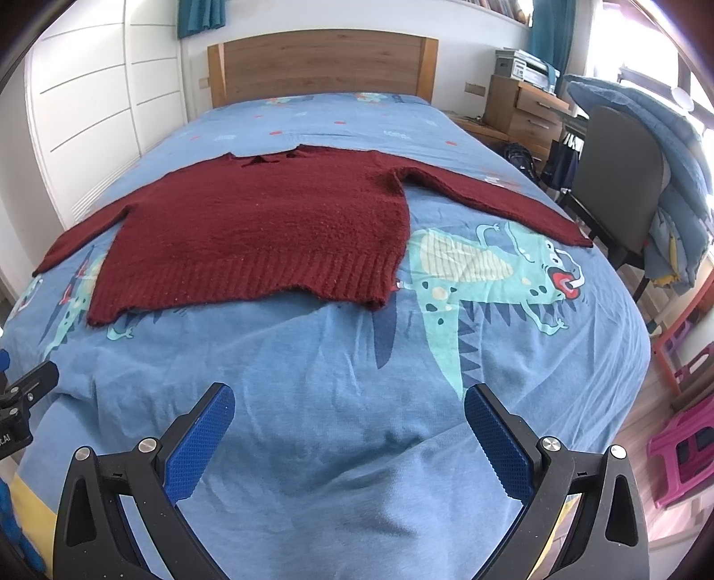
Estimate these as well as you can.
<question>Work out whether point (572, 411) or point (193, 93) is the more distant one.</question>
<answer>Point (193, 93).</answer>
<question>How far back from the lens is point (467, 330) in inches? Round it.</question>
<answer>Approx. 10 inches.</answer>
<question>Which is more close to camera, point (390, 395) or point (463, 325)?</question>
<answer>Point (390, 395).</answer>
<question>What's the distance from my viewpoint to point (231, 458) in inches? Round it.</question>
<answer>Approx. 7 inches.</answer>
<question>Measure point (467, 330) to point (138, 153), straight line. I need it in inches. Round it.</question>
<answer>Approx. 71 inches.</answer>
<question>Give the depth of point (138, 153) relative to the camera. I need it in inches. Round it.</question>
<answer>Approx. 41 inches.</answer>
